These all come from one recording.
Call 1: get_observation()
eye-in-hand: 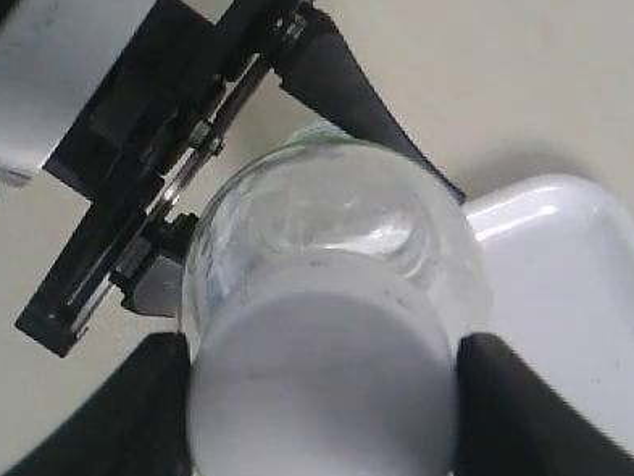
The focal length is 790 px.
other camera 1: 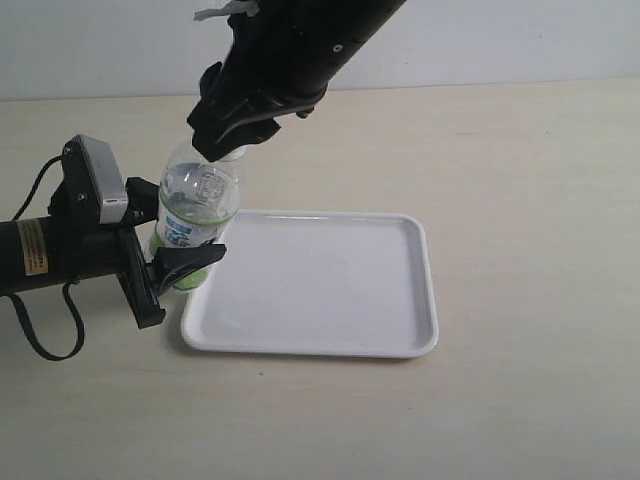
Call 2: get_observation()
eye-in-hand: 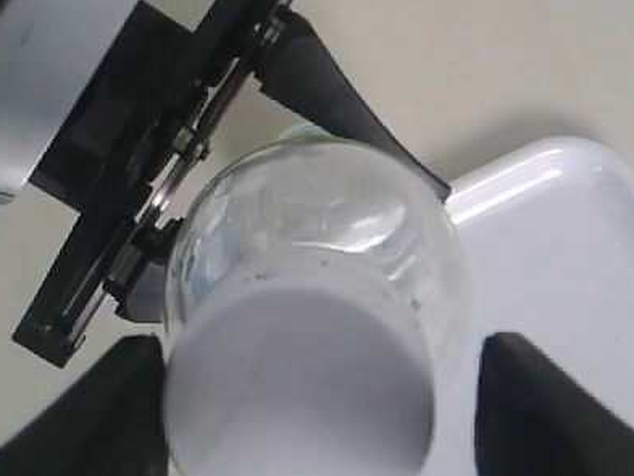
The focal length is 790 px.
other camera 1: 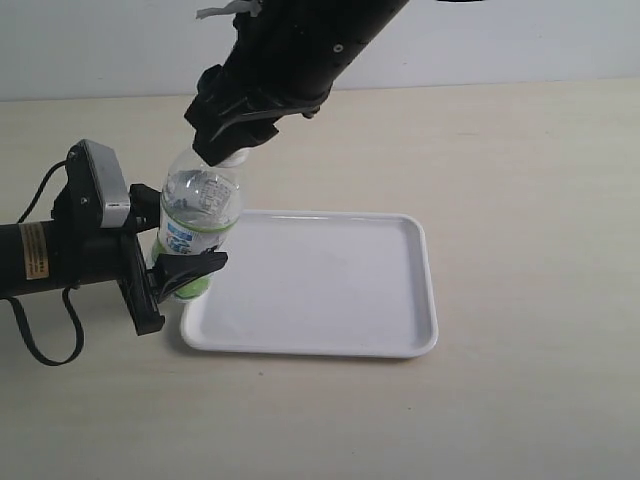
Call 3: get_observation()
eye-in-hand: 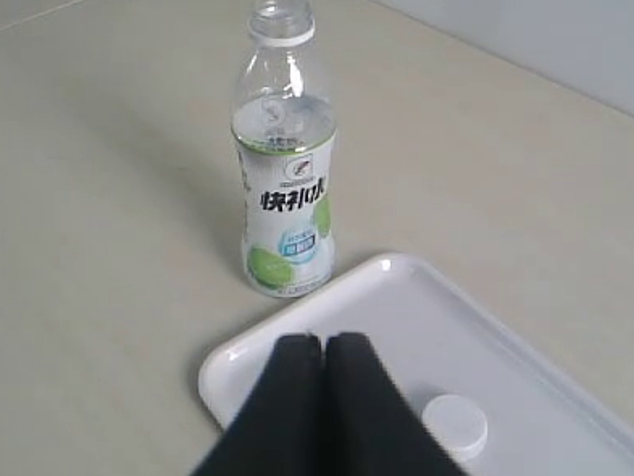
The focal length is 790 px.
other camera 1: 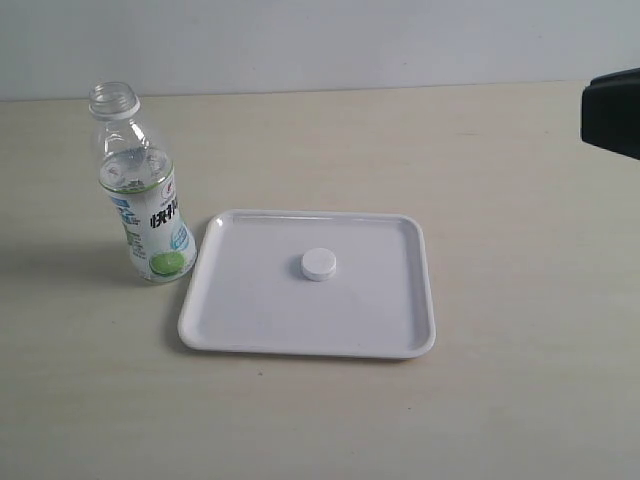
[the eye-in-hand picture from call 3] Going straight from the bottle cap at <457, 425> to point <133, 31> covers 57.0 cm.
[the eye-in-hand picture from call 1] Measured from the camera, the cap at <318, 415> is 10.1 cm away.
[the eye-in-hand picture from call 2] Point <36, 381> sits 36.1 cm from the camera.
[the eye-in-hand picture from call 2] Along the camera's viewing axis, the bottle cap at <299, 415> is 10.4 cm out.
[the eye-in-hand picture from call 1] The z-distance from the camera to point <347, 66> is 22.9 cm.
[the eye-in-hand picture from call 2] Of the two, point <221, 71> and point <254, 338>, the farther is point <221, 71>.
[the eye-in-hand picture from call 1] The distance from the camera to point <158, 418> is 9.9 cm.
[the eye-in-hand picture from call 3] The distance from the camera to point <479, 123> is 72.0 cm.
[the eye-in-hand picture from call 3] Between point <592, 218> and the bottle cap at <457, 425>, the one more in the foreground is the bottle cap at <457, 425>.
